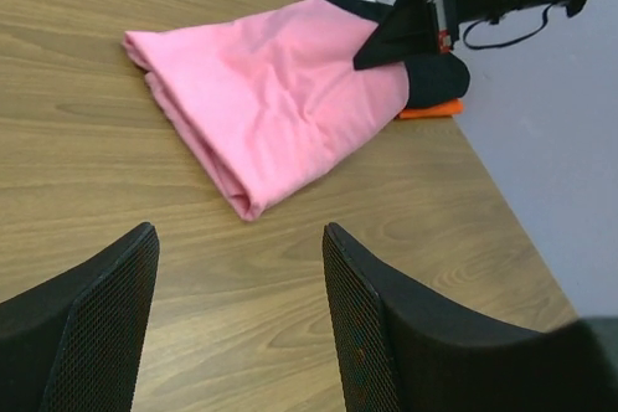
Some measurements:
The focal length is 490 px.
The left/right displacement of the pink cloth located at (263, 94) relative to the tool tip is 1.3 cm right.
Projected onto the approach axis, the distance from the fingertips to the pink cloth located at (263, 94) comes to 28.9 cm.
